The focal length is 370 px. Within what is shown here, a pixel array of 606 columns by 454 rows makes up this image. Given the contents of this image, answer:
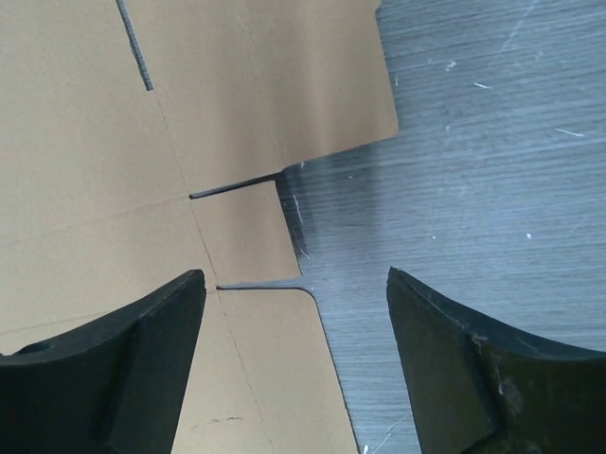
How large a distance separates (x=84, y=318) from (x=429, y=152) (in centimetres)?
24.5

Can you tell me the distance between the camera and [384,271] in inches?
8.28

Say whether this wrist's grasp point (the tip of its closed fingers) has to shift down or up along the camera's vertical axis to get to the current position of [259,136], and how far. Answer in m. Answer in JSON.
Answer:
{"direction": "up", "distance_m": 0.069}

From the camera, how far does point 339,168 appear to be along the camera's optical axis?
198mm

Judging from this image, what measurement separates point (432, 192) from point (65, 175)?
0.705 feet

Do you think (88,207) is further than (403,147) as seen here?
Yes

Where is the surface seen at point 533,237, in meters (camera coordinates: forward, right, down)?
(0.192, 0.123, 0.003)

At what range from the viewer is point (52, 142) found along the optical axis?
22.1 cm

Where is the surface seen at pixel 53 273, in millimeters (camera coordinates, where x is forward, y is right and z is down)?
(248, -165, 29)

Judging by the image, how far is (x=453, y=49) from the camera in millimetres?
174

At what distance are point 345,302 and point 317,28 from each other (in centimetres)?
14.7

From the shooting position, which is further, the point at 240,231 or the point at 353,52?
the point at 240,231

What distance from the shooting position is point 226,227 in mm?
218

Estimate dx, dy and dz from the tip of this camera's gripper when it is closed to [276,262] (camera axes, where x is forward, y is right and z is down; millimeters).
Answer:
(70, -11, 0)

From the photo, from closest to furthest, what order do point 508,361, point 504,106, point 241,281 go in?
1. point 508,361
2. point 504,106
3. point 241,281

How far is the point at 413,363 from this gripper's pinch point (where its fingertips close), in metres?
0.056

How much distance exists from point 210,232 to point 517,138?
17.0cm

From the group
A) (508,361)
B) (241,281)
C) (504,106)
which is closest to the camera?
(508,361)

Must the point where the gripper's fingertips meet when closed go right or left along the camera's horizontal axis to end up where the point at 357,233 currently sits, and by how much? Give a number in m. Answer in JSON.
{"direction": "right", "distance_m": 0.035}

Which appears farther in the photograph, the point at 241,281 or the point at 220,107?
the point at 241,281

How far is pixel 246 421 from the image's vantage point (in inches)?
10.13

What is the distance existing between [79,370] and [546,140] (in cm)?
20.7

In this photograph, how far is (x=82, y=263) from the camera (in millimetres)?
242

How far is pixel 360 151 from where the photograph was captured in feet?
0.636

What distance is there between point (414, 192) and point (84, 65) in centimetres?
19.4

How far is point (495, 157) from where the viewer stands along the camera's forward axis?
184 millimetres

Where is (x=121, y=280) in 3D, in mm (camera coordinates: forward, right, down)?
(240, -115, 32)
